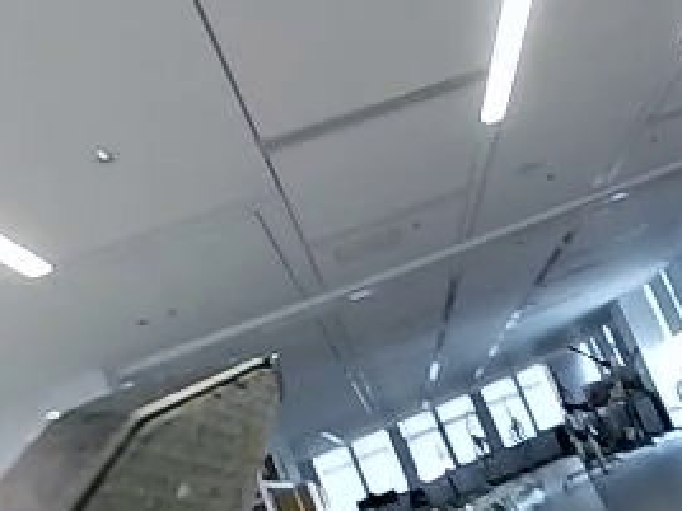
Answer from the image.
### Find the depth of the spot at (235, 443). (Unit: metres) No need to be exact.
0.09 m

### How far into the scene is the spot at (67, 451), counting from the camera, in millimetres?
73 mm

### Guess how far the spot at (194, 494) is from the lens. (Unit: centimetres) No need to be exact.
8 cm

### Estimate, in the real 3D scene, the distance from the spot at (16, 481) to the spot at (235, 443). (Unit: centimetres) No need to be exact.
3 cm

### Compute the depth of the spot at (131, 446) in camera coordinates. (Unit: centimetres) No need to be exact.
7 cm

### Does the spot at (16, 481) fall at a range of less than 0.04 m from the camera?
no

